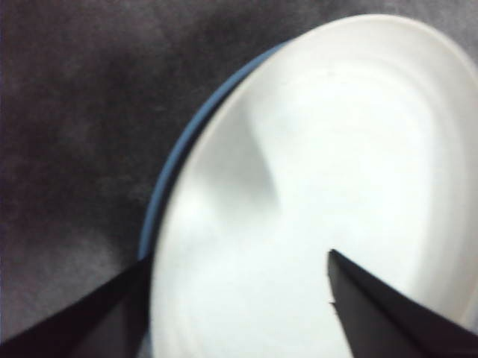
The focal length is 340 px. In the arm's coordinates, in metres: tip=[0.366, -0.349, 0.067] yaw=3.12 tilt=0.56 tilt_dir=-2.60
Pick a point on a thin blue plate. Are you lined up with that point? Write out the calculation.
Thin blue plate: pixel (167, 171)
Going straight down, the gripper lands at: (214, 241)
Gap right in the image ~ -0.020 m
Gap up in the image ~ 0.032 m
Image right, in the arm's axes = (cos(yaw), sin(yaw)) = (cos(3.12), sin(3.12)) = (-1.000, 0.022)
Image up, in the arm's axes = (-sin(yaw), cos(yaw)) = (-0.022, -1.000)
Move = gap right * image right + gap up * image up = -0.020 * (-1.000, 0.022) + 0.032 * (-0.022, -1.000) = (0.019, -0.032) m
New position = tip + move = (0.366, -0.349) + (0.019, -0.032) = (0.385, -0.381) m
Length of the move = sqrt(0.019**2 + (-0.032)**2) = 0.037 m
Lined up (within 0.02 m)? 0.037 >= 0.02, so no
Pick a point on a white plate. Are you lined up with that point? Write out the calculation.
White plate: pixel (336, 149)
Going straight down, the gripper lands at: (214, 241)
Gap right in the image ~ 0.071 m
Gap up in the image ~ 0.041 m
Image right, in the arm's axes = (cos(yaw), sin(yaw)) = (cos(3.12), sin(3.12)) = (-1.000, 0.022)
Image up, in the arm's axes = (-sin(yaw), cos(yaw)) = (-0.022, -1.000)
Move = gap right * image right + gap up * image up = 0.071 * (-1.000, 0.022) + 0.041 * (-0.022, -1.000) = (-0.072, -0.039) m
New position = tip + move = (0.366, -0.349) + (-0.072, -0.039) = (0.294, -0.388) m
Length of the move = sqrt((-0.072)**2 + (-0.039)**2) = 0.082 m
Lined up (within 0.02 m)? 0.082 >= 0.02, so no
